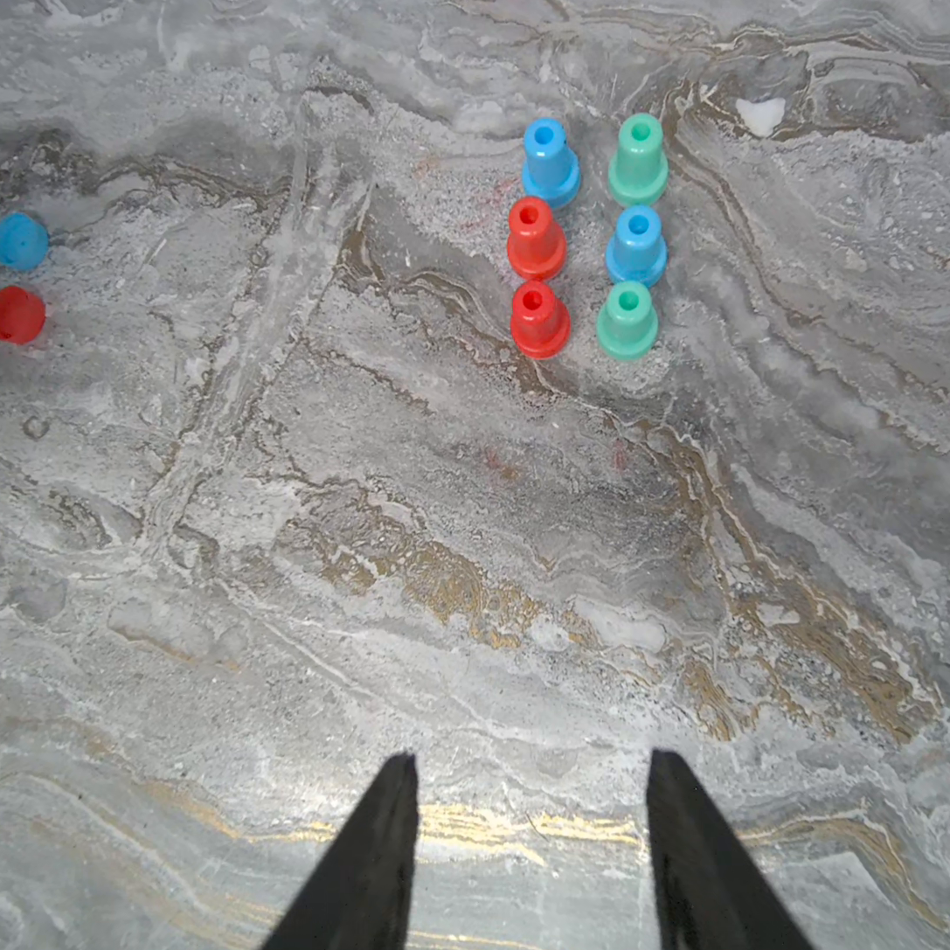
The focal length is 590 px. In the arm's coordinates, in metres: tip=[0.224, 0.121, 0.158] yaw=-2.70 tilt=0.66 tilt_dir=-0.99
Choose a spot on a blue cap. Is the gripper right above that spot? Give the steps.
Blue cap: at (18, 235)
Where the gripper would land: (580, 661)
Gap right in the picture ≈ -0.280 m
Gap up in the picture ≈ 0.187 m
Picture right, in the arm's axes = (cos(yaw), sin(yaw)) = (cos(-2.70), sin(-2.70)) = (-0.904, -0.427)
Picture up, in the arm's axes = (-sin(yaw), cos(yaw)) = (0.427, -0.904)
Move = gap right × picture right + gap up × picture up = -0.280 × (-0.904, -0.427) + 0.187 × (0.427, -0.904) = (0.333, -0.049) m
Target = tip + move = (0.224, 0.121) + (0.333, -0.049) = (0.557, 0.072) m
Length of the move = √(0.333² + (-0.049)²) = 0.337 m
Lined up (within 0.02 m)? 0.337 ≥ 0.02, so no
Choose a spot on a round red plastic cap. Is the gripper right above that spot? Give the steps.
Round red plastic cap: at (537, 308)
Where the gripper would land: (580, 661)
Gap right in the picture ≈ -0.015 m
Gap up in the picture ≈ 0.130 m
Picture right, in the arm's axes = (cos(yaw), sin(yaw)) = (cos(-2.70), sin(-2.70)) = (-0.904, -0.427)
Picture up, in the arm's axes = (-sin(yaw), cos(yaw)) = (0.427, -0.904)
Move = gap right × picture right + gap up × picture up = -0.015 × (-0.904, -0.427) + 0.130 × (0.427, -0.904) = (0.069, -0.111) m
Target = tip + move = (0.224, 0.121) + (0.069, -0.111) = (0.293, 0.010) m
Length of the move = √(0.069² + (-0.111)²) = 0.131 m
Lined up (within 0.02 m)? 0.131 ≥ 0.02, so no
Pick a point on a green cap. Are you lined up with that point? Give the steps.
Green cap: at (625, 315)
Where the gripper would land: (580, 661)
Gap right in the picture ≈ 0.019 m
Gap up in the picture ≈ 0.123 m
Picture right, in the arm's axes = (cos(yaw), sin(yaw)) = (cos(-2.70), sin(-2.70)) = (-0.904, -0.427)
Picture up, in the arm's axes = (-sin(yaw), cos(yaw)) = (0.427, -0.904)
Move = gap right × picture right + gap up × picture up = 0.019 × (-0.904, -0.427) + 0.123 × (0.427, -0.904) = (0.035, -0.119) m
Target = tip + move = (0.224, 0.121) + (0.035, -0.119) = (0.259, 0.002) m
Length of the move = √(0.035² + (-0.119)²) = 0.124 m
Lined up (within 0.02 m)? 0.124 ≥ 0.02, so no
